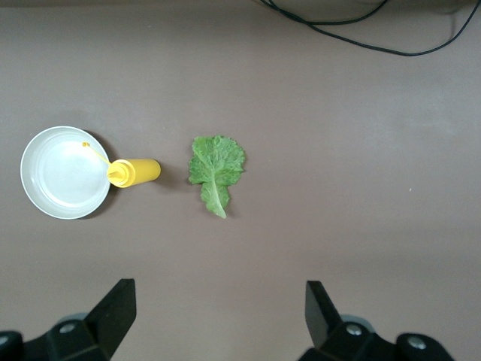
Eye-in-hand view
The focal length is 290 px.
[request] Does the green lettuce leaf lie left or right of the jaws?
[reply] left
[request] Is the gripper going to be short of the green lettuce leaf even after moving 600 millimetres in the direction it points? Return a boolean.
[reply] false
